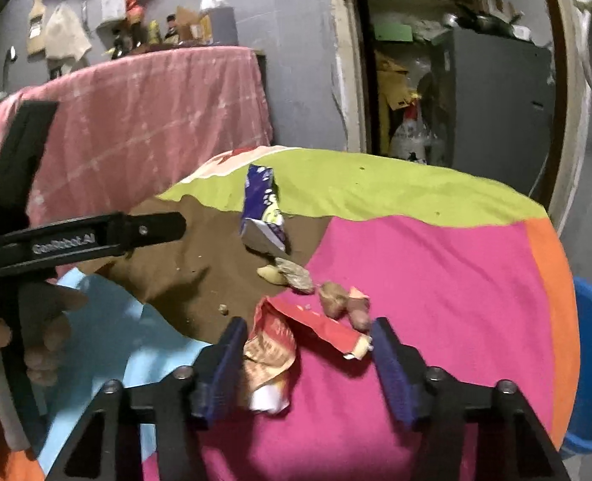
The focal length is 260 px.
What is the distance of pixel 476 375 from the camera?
0.09m

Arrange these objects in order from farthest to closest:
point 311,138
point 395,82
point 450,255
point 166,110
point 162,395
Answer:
point 395,82 → point 311,138 → point 166,110 → point 450,255 → point 162,395

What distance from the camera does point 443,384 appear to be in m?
0.06

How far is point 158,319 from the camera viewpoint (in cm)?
14.4

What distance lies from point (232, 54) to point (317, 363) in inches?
24.62

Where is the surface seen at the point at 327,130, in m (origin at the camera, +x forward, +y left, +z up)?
(0.693, -0.087, 0.315)

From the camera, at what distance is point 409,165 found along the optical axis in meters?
0.29

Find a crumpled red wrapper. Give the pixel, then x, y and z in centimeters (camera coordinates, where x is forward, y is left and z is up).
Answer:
[291, 340], at (11.2, 0.2, -4.5)

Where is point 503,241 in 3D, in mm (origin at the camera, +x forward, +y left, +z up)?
(143, -148, 1)

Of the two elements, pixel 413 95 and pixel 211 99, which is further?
pixel 413 95

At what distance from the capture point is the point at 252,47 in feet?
1.96

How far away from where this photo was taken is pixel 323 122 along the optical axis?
26.88 inches

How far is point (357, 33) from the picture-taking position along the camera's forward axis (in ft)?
1.78

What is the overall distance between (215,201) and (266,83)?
547 mm

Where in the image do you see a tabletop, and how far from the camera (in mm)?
(456, 293), 128 mm

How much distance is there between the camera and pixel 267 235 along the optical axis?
175 millimetres

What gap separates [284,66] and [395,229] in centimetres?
64.9

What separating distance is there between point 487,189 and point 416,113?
141.2 centimetres

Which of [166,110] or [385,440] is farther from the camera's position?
[166,110]
